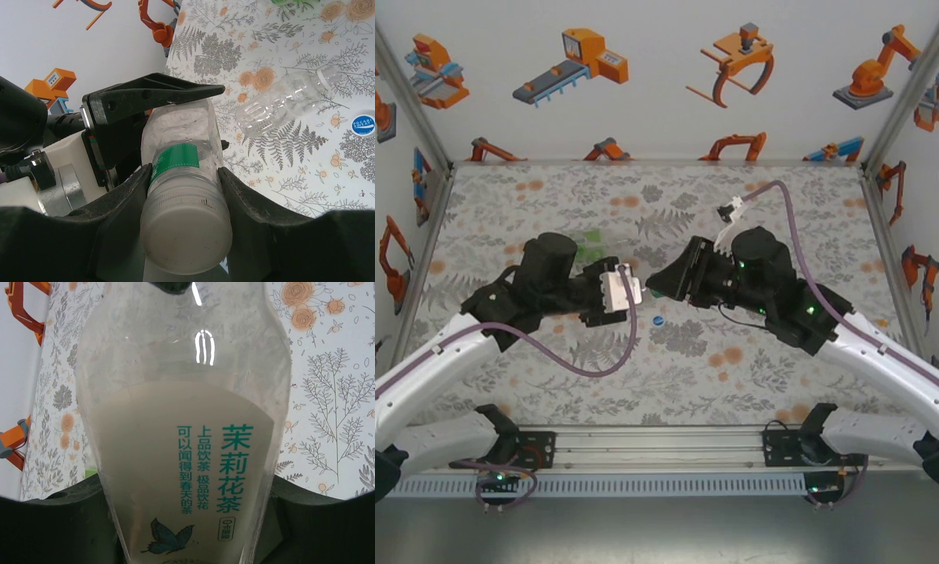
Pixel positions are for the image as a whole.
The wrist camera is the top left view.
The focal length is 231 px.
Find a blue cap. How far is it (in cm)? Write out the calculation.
Location: (363, 121)
Edge pixels: (363, 114), (363, 136)
Apparent span = 136 - 114 = 22 px
Real span ≈ 2.8 cm
Distance from the camera = focal length × real span / apparent span = 231 × 2.8 / 22 = 29.4 cm
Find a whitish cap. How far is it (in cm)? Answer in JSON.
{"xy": [184, 226], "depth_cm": 9.5}
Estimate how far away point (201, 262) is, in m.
0.101
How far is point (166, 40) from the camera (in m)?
0.761
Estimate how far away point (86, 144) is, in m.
0.178
